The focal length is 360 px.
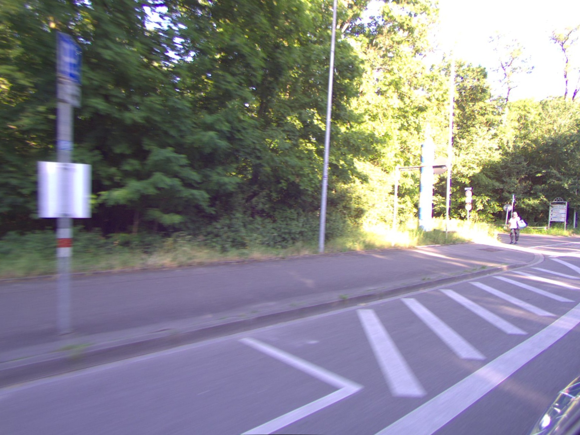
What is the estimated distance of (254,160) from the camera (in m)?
11.1

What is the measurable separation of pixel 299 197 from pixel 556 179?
89.0 ft

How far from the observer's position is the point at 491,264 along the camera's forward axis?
10.6m

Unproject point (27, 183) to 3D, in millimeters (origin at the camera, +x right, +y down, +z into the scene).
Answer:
(-5449, -686, 7339)

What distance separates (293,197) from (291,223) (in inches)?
45.1

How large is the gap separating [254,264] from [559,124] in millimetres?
35195

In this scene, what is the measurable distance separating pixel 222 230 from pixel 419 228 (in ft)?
30.6

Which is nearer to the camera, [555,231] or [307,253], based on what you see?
[307,253]

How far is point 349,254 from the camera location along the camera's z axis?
36.8 feet

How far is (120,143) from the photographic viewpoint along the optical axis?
26.3 feet

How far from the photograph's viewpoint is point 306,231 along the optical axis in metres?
13.8

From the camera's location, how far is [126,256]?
8131 millimetres

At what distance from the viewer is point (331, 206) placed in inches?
627

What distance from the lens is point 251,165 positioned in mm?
11413

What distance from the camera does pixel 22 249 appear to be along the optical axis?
21.3ft

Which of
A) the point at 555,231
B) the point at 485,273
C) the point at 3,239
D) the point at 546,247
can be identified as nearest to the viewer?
the point at 3,239

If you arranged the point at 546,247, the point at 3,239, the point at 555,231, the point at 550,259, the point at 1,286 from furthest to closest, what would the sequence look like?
1. the point at 555,231
2. the point at 546,247
3. the point at 550,259
4. the point at 3,239
5. the point at 1,286

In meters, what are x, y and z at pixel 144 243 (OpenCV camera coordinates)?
(-3.71, 0.64, 9.09)

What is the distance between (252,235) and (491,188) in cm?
2836

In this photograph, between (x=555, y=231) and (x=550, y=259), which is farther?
(x=555, y=231)

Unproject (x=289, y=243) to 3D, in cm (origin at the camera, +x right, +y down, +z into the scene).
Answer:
(-2, 87, 1256)

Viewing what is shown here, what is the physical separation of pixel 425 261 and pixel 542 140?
29.8 meters

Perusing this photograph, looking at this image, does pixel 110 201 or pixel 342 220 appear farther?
pixel 342 220
